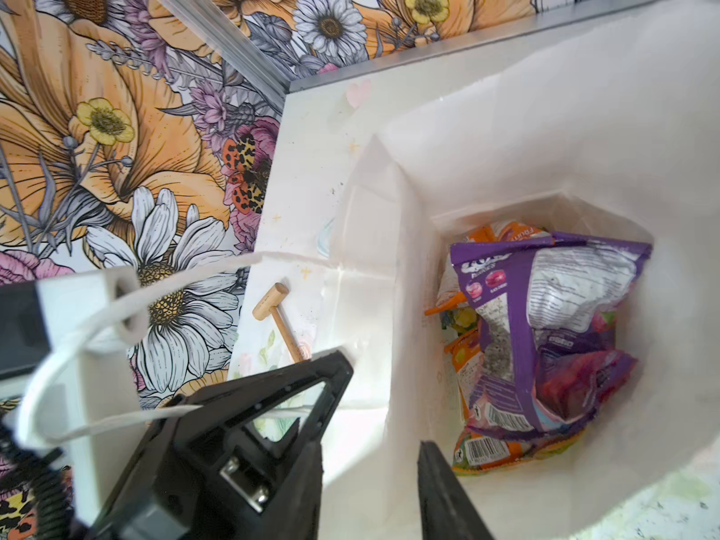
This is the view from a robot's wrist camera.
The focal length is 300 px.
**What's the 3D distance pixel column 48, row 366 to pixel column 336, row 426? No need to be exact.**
I'd say 13 centimetres.

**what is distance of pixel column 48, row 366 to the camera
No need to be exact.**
Maybe 10 centimetres.

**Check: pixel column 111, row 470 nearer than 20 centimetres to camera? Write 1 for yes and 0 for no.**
1

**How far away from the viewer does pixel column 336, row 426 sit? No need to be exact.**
I'd estimate 17 centimetres.

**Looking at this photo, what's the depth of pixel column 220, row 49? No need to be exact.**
It's 59 centimetres away.

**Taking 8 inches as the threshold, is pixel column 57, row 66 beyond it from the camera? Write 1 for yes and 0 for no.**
1

